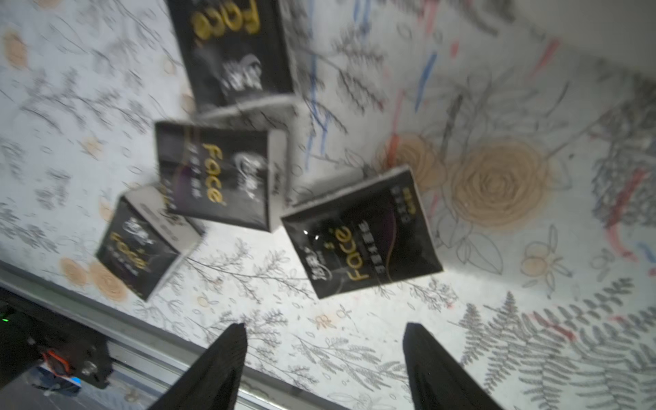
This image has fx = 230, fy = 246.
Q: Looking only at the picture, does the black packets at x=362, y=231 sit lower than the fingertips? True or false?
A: False.
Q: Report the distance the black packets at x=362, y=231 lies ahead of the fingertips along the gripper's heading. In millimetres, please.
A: 23 mm.
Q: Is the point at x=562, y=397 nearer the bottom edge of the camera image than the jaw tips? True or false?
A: True.
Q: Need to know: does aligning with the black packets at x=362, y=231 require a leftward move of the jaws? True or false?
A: False.
